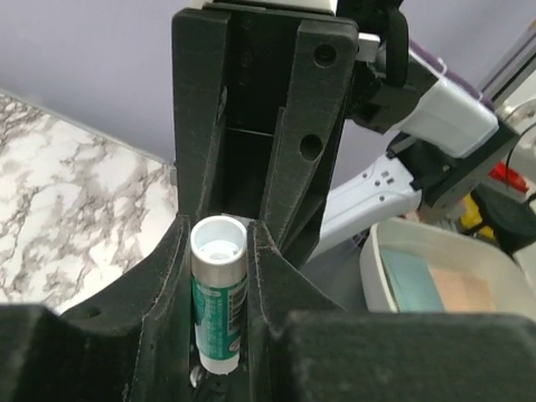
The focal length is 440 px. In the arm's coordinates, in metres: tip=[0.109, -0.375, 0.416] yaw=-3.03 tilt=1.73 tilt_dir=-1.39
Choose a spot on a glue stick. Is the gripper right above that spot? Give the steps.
Glue stick: at (219, 237)
Spot straight below the gripper: (222, 228)
Error right in the picture ≈ -0.003 m
Error up in the picture ≈ -0.008 m
Picture right, in the arm's axes = (cos(yaw), sin(yaw)) = (cos(-3.03), sin(-3.03)) = (-0.994, -0.111)
Picture up, in the arm's axes = (-sin(yaw), cos(yaw)) = (0.111, -0.994)
Move = error right × picture right + error up × picture up = -0.003 × (-0.994, -0.111) + (-0.008) × (0.111, -0.994) = (0.002, 0.008) m
New position = tip + move = (0.109, -0.375) + (0.002, 0.008) = (0.111, -0.367) m
Length of the move = √(0.002² + 0.008²) = 0.008 m
Lined up (within 0.02 m)? 0.008 < 0.02, so yes
